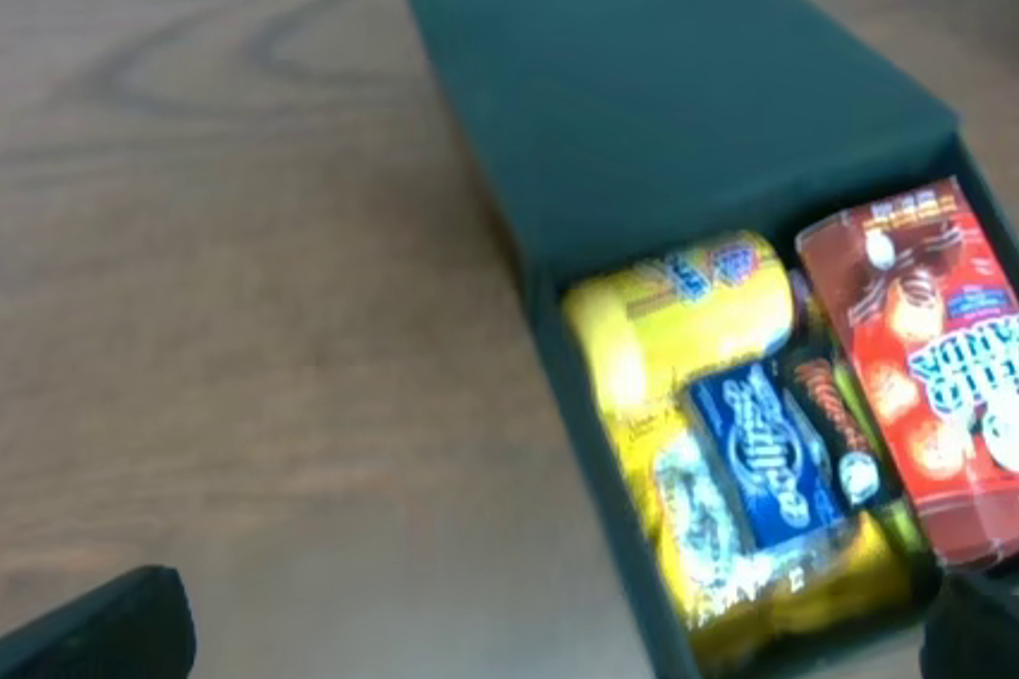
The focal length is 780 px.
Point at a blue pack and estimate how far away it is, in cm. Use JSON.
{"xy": [771, 465], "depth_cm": 31.3}
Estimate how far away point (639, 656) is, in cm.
34.4
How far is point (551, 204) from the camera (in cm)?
32.6
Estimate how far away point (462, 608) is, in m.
0.347
